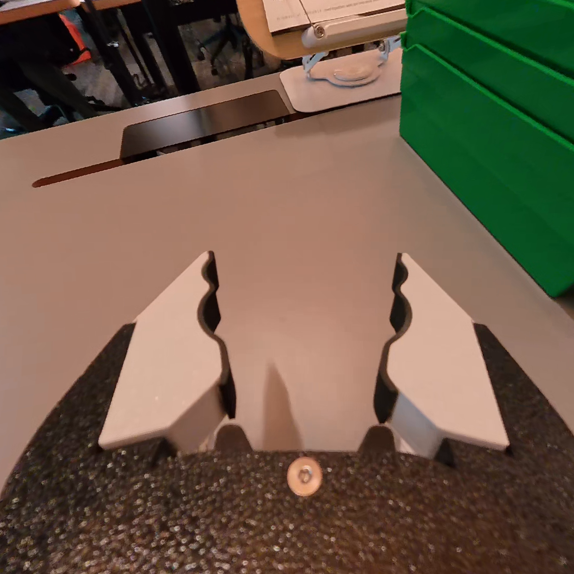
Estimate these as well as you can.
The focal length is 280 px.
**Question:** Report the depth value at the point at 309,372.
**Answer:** 8.3 in

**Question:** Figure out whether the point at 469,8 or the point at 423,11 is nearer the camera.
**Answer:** the point at 469,8

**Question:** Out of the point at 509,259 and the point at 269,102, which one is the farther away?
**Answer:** the point at 269,102

